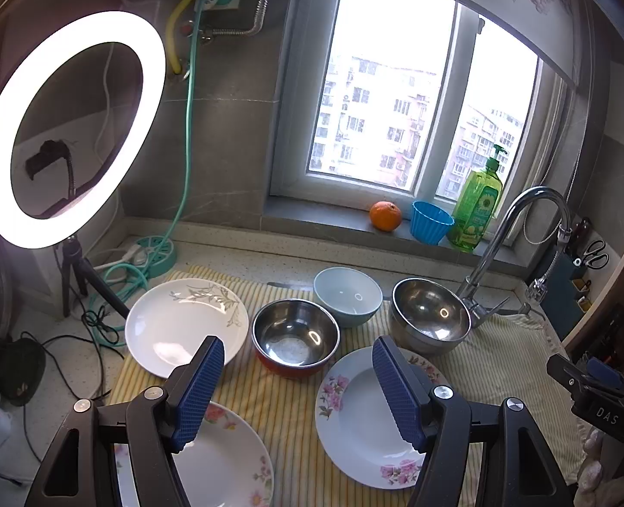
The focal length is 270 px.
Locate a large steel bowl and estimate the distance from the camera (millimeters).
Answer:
[429, 315], 419 millimeters

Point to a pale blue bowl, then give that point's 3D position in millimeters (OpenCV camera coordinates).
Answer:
(347, 294), at (59, 68, 437)

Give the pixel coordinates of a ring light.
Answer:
(66, 125)

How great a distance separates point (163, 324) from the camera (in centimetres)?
34.3

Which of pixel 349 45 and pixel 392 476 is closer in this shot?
pixel 392 476

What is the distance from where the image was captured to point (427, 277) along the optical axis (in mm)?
635

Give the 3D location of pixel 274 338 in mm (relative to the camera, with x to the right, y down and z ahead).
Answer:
(-50, 115, 344)

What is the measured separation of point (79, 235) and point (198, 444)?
45.1 centimetres

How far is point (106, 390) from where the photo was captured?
0.845 ft

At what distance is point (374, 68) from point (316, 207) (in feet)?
1.231

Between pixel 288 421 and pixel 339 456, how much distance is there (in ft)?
0.254

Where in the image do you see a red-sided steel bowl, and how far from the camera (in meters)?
(295, 337), 0.357 meters

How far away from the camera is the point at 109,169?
26.0cm

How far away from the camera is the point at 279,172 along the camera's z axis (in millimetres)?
623

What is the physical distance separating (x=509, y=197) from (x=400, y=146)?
1.436ft

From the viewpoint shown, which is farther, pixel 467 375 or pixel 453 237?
pixel 453 237

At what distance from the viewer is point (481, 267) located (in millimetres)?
442

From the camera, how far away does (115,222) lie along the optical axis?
503mm

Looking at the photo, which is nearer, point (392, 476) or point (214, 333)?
point (392, 476)

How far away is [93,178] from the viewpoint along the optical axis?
247mm

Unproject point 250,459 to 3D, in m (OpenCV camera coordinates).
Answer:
(-0.061, 0.212, 0.209)
